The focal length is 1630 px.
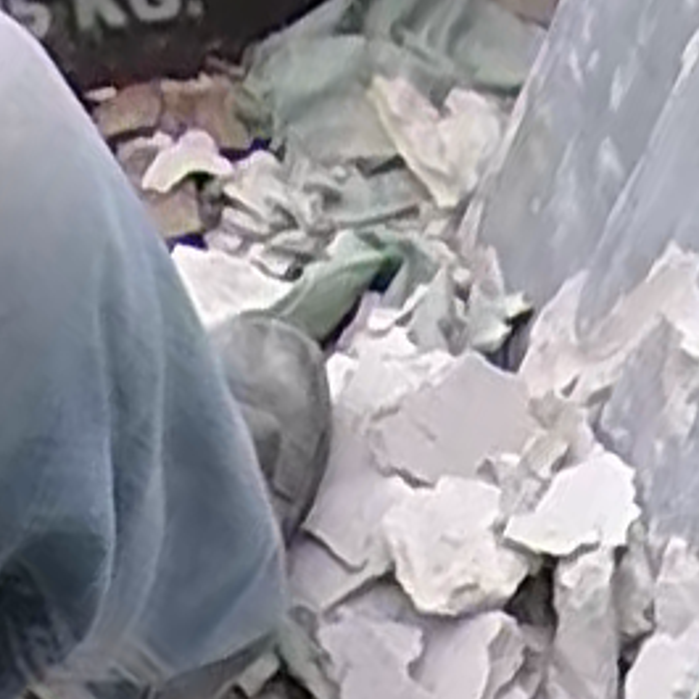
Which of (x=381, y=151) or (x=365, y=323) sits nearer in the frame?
(x=365, y=323)

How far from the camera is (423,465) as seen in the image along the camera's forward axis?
0.80m

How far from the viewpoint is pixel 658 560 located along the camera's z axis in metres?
0.73

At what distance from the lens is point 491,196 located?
107.3 cm

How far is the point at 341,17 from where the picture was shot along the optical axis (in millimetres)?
1272

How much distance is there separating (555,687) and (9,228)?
48.8cm

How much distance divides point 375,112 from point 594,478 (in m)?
0.49

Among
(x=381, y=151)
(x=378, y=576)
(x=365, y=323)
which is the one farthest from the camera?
(x=381, y=151)

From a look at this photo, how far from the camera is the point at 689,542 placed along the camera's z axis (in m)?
0.71

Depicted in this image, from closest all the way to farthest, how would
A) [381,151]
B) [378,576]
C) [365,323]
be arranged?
[378,576] → [365,323] → [381,151]

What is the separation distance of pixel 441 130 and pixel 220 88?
0.18 meters

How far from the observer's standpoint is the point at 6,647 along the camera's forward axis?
37.3 cm

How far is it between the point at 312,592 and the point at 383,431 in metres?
0.09

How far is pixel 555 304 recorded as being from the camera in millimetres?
885

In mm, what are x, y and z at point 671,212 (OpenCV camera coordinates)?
(157, -66, 826)

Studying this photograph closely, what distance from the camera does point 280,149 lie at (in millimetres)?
1198

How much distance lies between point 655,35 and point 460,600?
36.0 centimetres

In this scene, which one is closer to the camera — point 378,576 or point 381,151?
point 378,576

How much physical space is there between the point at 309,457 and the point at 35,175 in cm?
50.3

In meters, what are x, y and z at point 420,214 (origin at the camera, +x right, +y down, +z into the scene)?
(0.048, -0.091, 1.135)

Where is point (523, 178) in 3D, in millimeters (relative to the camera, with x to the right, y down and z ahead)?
(107, -105, 1034)

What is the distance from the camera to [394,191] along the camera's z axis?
1160 mm
